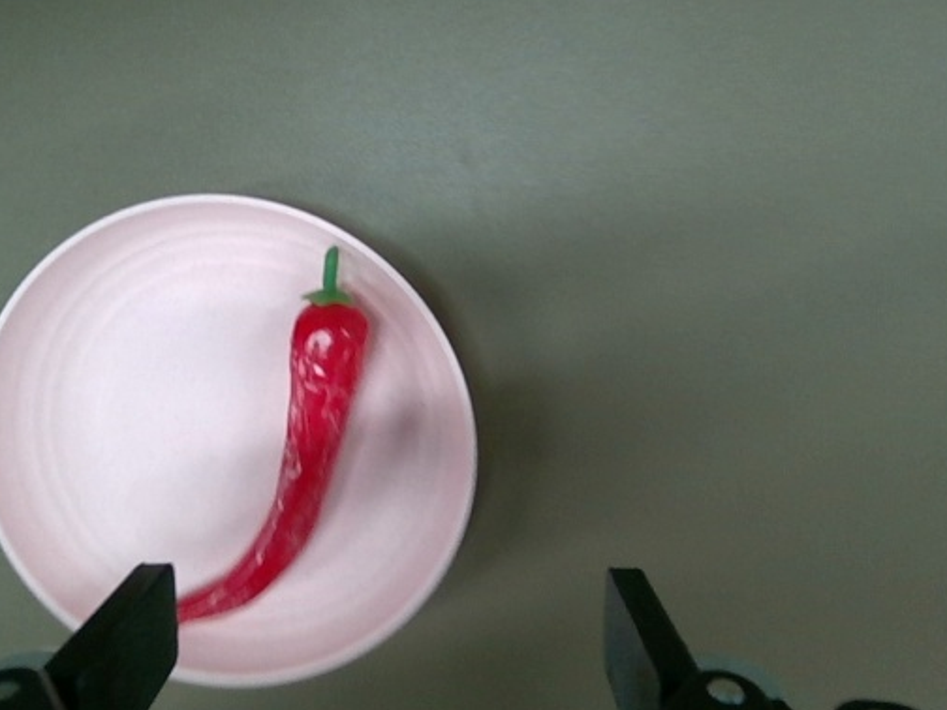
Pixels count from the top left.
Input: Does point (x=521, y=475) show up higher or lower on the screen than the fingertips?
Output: Higher
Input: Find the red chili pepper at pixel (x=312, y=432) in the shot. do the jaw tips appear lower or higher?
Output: Lower
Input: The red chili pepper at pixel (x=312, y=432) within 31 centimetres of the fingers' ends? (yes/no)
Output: Yes
